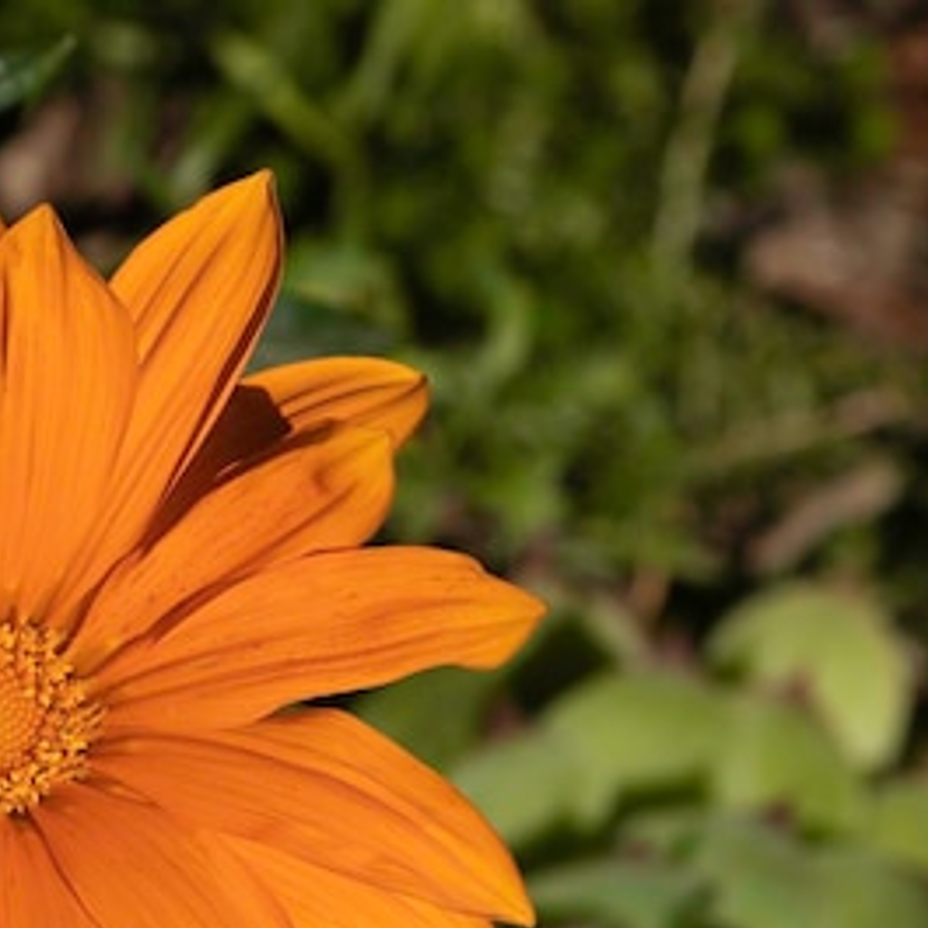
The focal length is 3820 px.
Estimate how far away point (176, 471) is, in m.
0.295
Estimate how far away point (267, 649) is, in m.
0.290
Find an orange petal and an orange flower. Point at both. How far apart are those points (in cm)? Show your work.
Orange petal: pixel (330, 807), depth: about 28.5 cm
Orange flower: pixel (1, 695), depth: about 30.0 cm
Offset in the image plane: about 2.6 cm
Depth offset = 30.0 - 28.5 = 1.5 cm
Distance = sqrt(offset in the image plane^2 + depth offset^2) = sqrt(2.6^2 + 1.5^2) = 3.0 cm
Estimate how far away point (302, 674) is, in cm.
28.9
